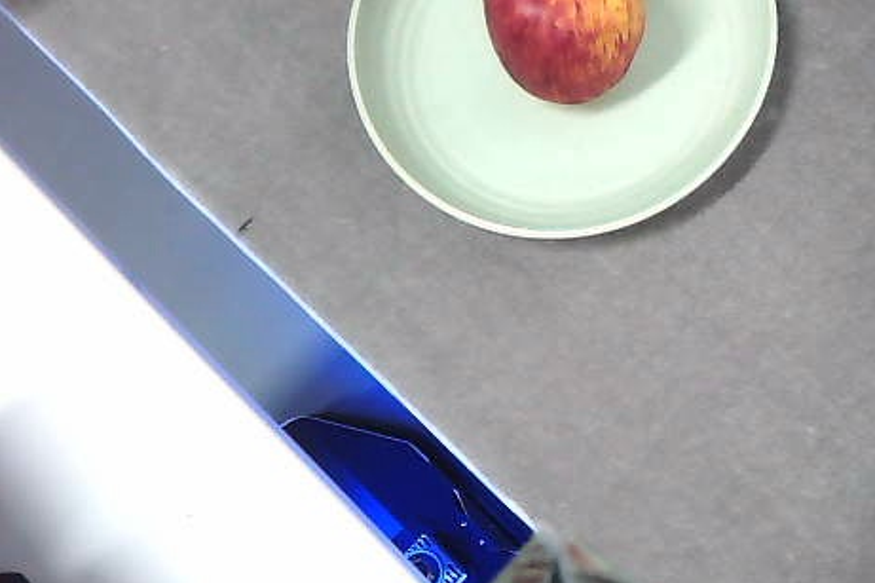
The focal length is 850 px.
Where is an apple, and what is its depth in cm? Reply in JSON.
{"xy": [562, 12], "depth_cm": 35.3}
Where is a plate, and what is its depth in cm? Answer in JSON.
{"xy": [505, 147], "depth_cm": 41.8}
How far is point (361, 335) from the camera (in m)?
0.41
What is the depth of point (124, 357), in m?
0.41
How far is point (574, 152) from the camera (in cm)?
41.4
